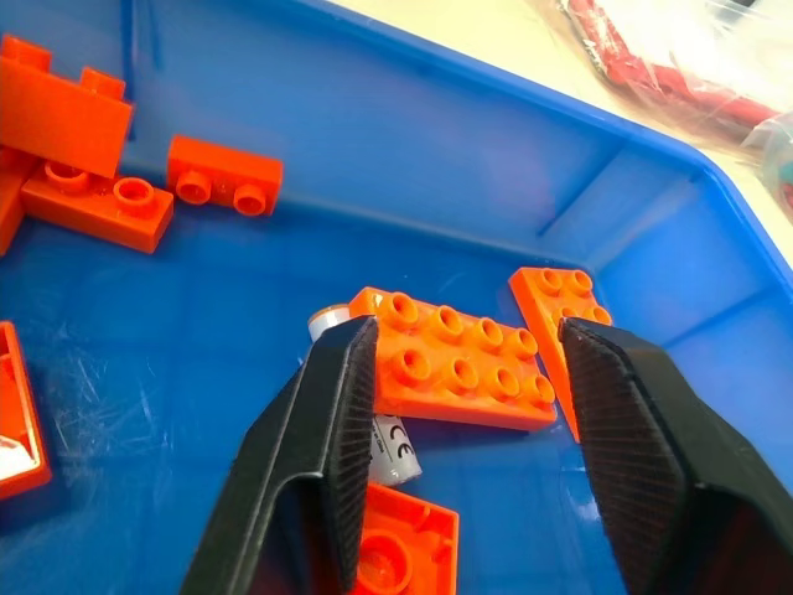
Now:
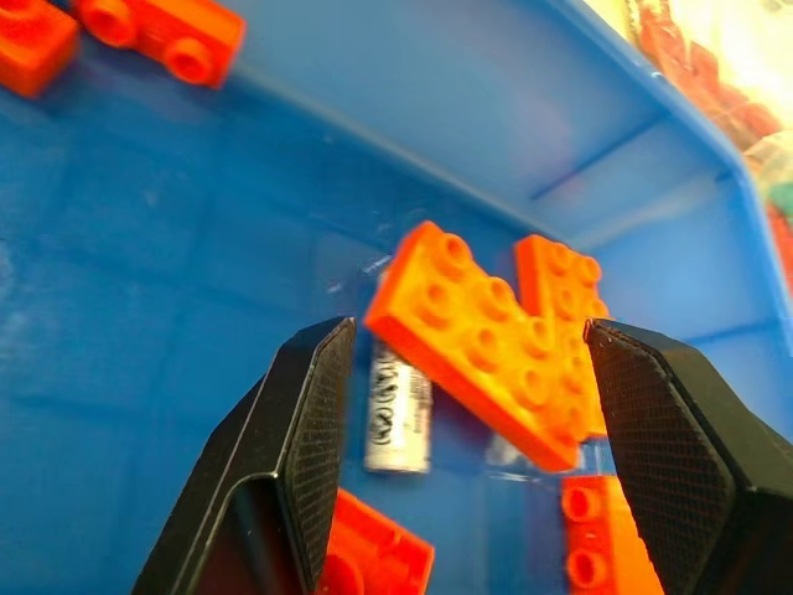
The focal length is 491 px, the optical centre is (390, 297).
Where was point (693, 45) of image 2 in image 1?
[657, 68]
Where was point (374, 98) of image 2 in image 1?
[388, 190]
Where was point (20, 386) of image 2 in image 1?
[182, 451]
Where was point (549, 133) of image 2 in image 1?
[535, 180]
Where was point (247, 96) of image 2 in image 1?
[293, 213]
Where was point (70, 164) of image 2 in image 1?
[183, 292]
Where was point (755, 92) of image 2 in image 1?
[730, 92]
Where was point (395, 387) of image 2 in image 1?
moved
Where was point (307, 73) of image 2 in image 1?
[334, 186]
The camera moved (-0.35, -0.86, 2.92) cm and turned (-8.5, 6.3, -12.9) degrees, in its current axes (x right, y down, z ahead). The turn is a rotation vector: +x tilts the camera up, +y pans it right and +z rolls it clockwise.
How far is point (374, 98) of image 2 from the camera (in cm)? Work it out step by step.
Match in image 1: (388, 190)
Lens distortion: small
Corrected for the turn = (388, 190) rotated by (8.5, -6.3, 12.9) degrees = (366, 107)
Shift in y = 107 − 98 = 9 px, too small to triangulate
Depth by eye ≈ 13.6 cm
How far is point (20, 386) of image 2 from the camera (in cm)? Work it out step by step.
Match in image 1: (182, 451)
Lens distortion: small
Corrected for the turn = (182, 451) rotated by (8.5, -6.3, 12.9) degrees = (100, 324)
Shift in x = 100 − 20 = 80 px
Pixels from centre = 100 − 390 = -290 px
Depth = (focal length × move right − pixels from centre × move ahead) / shift = (491 × (-0.35) − (-290) × 2.92) / 80 = (-171.85 − (-846.8)) / 80 = 674.95 / 80 = 8.4 cm
